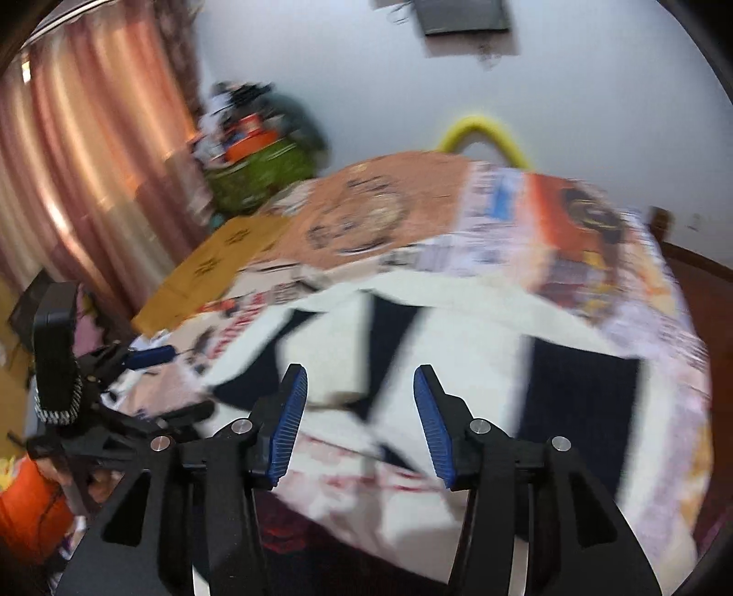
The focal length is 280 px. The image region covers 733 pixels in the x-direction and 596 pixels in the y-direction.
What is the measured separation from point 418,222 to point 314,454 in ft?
1.338

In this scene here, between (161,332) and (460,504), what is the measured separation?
66.9cm

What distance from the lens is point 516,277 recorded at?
0.279 meters

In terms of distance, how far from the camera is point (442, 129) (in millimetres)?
1139

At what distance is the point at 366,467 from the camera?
0.191 m

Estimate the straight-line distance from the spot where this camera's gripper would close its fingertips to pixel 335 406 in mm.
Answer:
116

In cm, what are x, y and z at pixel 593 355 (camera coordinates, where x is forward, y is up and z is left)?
(14.5, -3.6, -16.6)

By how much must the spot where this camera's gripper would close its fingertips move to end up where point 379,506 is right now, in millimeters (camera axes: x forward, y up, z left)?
(36, -108, -14)

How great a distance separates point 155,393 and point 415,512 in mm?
397

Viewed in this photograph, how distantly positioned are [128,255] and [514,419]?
1.774 m

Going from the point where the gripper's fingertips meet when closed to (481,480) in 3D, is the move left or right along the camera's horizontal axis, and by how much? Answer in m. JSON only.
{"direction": "right", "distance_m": 0.029}

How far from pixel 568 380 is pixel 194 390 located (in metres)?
0.414

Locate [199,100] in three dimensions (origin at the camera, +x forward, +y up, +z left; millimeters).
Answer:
(1376, 1444, 1112)

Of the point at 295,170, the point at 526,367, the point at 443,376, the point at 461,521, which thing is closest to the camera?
the point at 461,521

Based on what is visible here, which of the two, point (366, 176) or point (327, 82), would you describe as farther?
point (327, 82)

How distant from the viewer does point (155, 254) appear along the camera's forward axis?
4.373ft

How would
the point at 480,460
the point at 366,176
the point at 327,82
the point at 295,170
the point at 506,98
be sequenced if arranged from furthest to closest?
the point at 295,170, the point at 327,82, the point at 506,98, the point at 366,176, the point at 480,460

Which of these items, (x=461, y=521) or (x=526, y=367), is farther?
(x=526, y=367)

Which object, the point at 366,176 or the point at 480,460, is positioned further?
the point at 366,176

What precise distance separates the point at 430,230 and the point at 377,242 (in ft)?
0.329

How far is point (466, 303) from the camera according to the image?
11.21 inches

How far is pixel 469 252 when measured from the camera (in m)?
0.343

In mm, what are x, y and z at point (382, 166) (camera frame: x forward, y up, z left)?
(633, 337, -61)

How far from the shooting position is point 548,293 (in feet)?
0.788

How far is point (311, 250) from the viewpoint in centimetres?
56.0

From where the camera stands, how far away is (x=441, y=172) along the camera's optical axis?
56.8 centimetres

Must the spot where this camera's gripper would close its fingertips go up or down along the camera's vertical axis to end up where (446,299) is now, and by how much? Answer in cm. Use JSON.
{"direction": "up", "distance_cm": 4.2}
